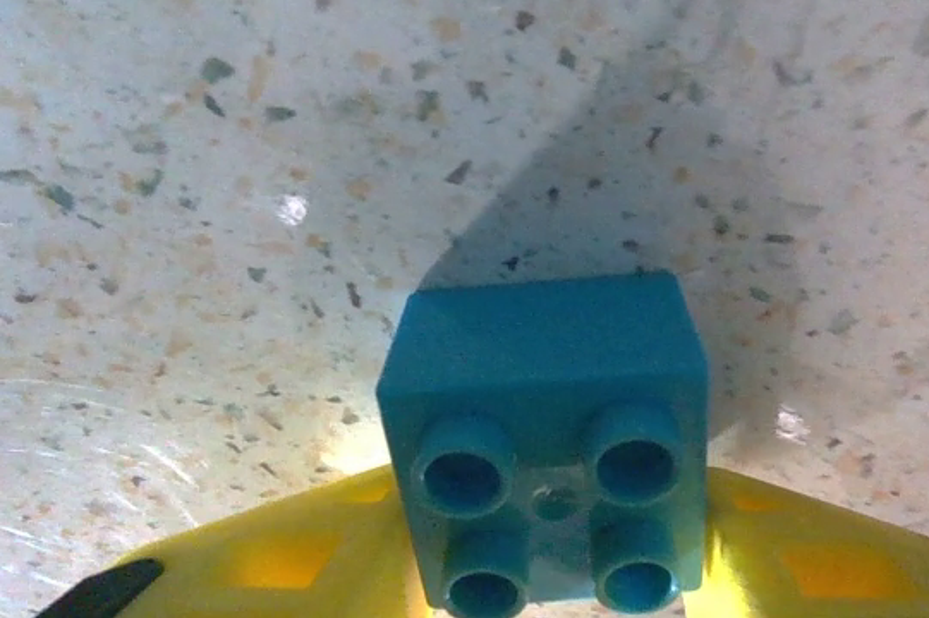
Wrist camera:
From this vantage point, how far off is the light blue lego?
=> Roughly 6.6cm.
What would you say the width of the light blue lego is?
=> Roughly 3.2cm.
